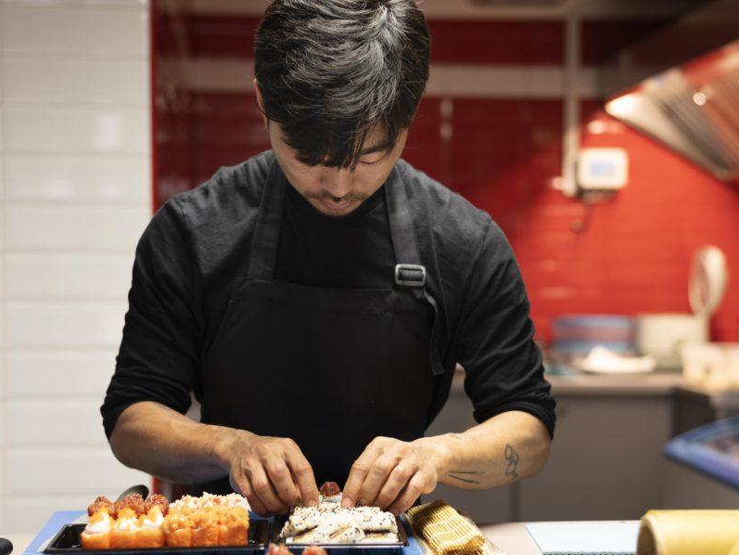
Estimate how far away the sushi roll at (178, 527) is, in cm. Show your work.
Opposite edges: (177, 512), (177, 548)
Physical span: about 4.9 cm
Span in pixels = 548 - 512 = 36 px
Focal length: about 1020 px
Distance from the camera = focal length * physical span / span in pixels = 1020 * 4.9 / 36 = 138.8 cm
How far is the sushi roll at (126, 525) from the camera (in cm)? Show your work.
Opposite edges: (127, 507), (121, 549)
Physical span: about 5.7 cm
Span in pixels = sqrt((127 - 121)^2 + (549 - 507)^2) = 42 px
Distance from the camera = focal length * physical span / span in pixels = 1020 * 5.7 / 42 = 138.4 cm
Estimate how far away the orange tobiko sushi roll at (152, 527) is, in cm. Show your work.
Opposite edges: (154, 505), (154, 548)
Physical span: about 5.9 cm
Span in pixels = 548 - 505 = 43 px
Distance from the camera = focal length * physical span / span in pixels = 1020 * 5.9 / 43 = 140.0 cm
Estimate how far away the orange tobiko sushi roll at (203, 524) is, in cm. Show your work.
Opposite edges: (206, 507), (204, 547)
Physical span: about 5.5 cm
Span in pixels = sqrt((206 - 204)^2 + (547 - 507)^2) = 40 px
Distance from the camera = focal length * physical span / span in pixels = 1020 * 5.5 / 40 = 140.2 cm
